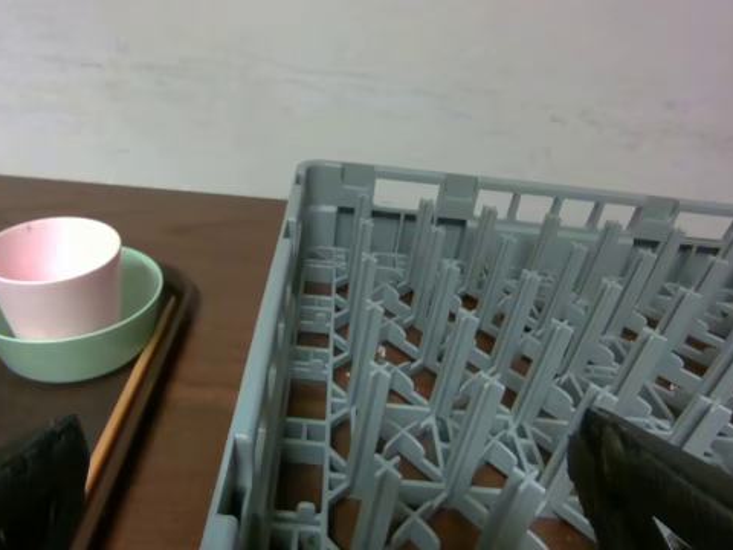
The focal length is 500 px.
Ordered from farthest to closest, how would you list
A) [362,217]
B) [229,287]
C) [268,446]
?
[362,217] > [229,287] > [268,446]

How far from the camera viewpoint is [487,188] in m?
0.465

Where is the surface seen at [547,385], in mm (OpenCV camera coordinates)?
(101, 63, 290)

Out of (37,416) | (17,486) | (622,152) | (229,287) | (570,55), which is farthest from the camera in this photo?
(622,152)

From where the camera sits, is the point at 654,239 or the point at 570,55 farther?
the point at 570,55

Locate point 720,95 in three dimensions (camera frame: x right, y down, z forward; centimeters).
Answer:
(38.9, -19.9, 58.2)

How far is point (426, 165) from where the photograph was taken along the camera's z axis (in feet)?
1.961

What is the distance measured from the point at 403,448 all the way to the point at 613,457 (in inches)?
8.24

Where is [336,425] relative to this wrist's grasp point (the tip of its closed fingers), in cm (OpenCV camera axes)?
(-0.9, 5.6, 20.2)

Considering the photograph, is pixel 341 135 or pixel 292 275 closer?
pixel 292 275

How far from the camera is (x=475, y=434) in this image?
245mm

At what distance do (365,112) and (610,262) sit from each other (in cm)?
29.5

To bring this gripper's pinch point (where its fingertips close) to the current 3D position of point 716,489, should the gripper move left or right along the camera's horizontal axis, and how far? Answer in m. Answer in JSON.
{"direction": "right", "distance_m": 0.054}

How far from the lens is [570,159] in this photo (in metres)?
0.606

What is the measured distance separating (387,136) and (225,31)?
8.26 inches

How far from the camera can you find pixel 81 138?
0.553m

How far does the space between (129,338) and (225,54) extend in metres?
0.353

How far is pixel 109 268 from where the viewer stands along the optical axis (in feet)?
0.903

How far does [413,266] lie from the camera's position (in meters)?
0.450

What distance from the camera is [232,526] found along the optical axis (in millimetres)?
146

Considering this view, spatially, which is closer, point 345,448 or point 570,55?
point 345,448

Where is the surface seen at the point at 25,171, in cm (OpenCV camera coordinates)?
(-41.9, -12.7, 56.8)

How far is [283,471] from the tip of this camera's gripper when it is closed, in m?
0.191

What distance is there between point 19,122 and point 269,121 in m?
0.295

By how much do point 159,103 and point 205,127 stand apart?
0.185ft

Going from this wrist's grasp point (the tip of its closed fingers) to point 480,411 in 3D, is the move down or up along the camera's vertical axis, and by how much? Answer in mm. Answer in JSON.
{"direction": "down", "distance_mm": 30}

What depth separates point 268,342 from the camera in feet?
0.710
